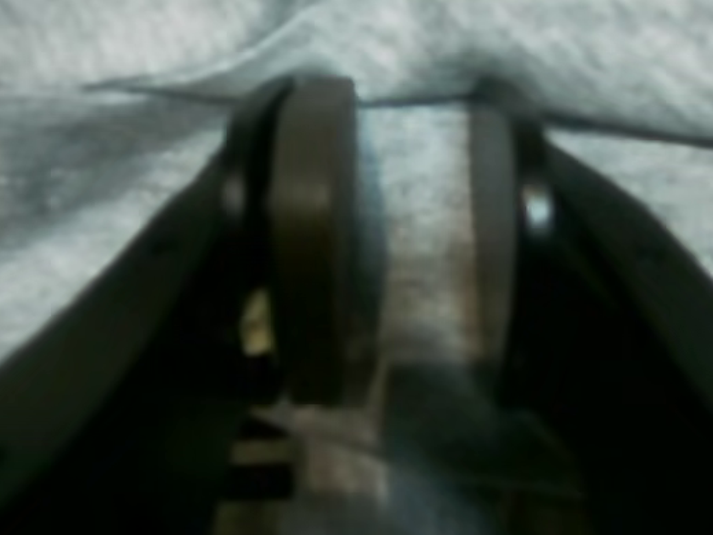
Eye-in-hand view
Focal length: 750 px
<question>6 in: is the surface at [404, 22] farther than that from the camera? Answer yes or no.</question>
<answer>no</answer>
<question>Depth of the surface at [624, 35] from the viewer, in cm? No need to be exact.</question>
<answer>10 cm</answer>
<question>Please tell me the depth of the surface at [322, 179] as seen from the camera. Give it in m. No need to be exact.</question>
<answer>0.09 m</answer>
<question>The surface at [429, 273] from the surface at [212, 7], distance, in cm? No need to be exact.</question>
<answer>5 cm</answer>
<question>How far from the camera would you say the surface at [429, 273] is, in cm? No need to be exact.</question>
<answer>11 cm</answer>
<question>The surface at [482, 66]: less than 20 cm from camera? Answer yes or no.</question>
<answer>yes</answer>
